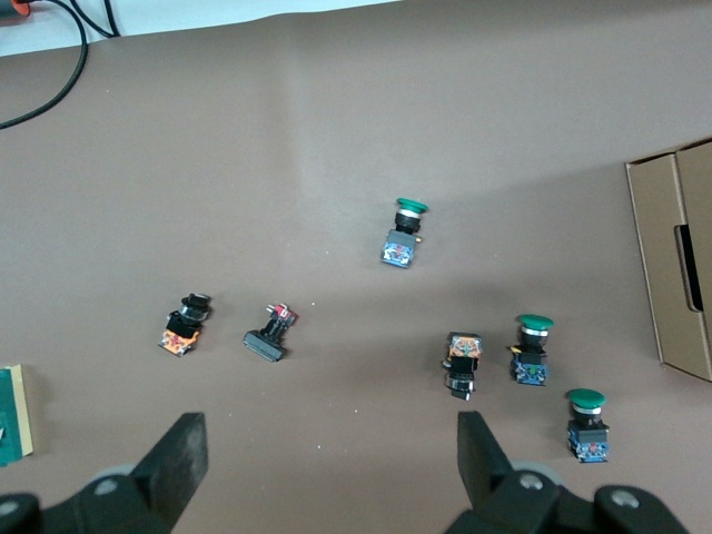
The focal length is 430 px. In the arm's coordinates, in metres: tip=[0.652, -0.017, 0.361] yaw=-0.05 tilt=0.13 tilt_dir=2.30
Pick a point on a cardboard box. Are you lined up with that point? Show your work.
Cardboard box: pixel (671, 183)
Going straight down, the gripper lands at: (374, 309)
Offset right in the picture ≈ 0.302 m
Offset up in the picture ≈ 0.136 m
Picture right, in the arm's axes = (cos(yaw), sin(yaw)) = (cos(-0.05), sin(-0.05)) = (0.999, -0.050)
Picture up, in the arm's axes = (-sin(yaw), cos(yaw)) = (0.050, 0.999)
Move = offset right × picture right + offset up × picture up = 0.302 × (0.999, -0.050) + 0.136 × (0.050, 0.999) = (0.308, 0.121) m
New position = tip + move = (0.652, -0.017) + (0.308, 0.121) = (0.960, 0.104) m
Distance to move = √(0.308² + 0.121²) = 0.331 m
Lined up (within 0.02 m)? 0.331 ≥ 0.02, so no
